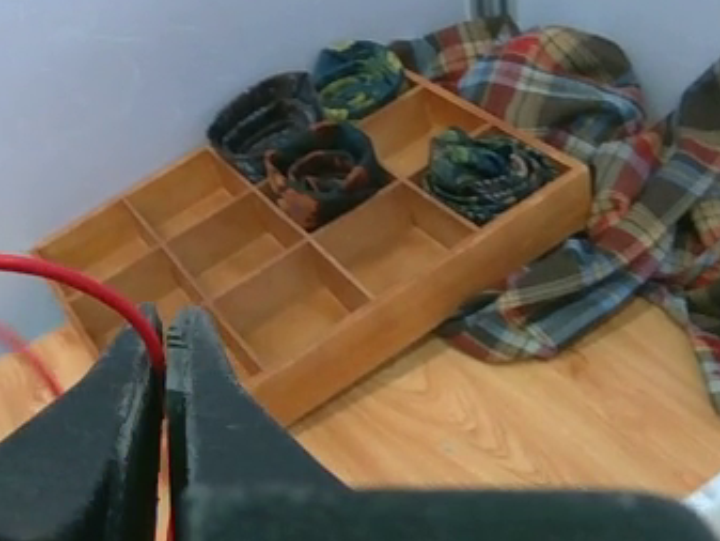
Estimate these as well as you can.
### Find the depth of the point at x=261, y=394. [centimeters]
57.3 cm

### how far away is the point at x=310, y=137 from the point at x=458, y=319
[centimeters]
18.2 cm

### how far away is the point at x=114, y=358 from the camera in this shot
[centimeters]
11.6 cm

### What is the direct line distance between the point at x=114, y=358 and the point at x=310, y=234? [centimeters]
53.9 cm

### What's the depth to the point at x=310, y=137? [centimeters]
70.5 cm

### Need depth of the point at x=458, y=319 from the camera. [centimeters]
63.4 cm

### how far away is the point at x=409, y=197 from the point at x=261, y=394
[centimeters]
19.5 cm

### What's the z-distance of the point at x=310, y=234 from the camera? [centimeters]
65.3 cm

